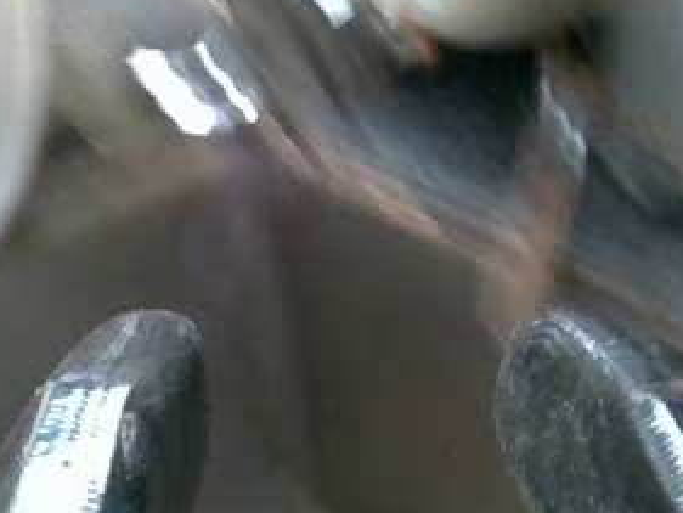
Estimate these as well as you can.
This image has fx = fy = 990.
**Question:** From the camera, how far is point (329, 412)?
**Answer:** 18.1 inches

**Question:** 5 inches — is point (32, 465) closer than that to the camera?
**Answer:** Yes

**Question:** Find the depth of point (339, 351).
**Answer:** 16.7 inches

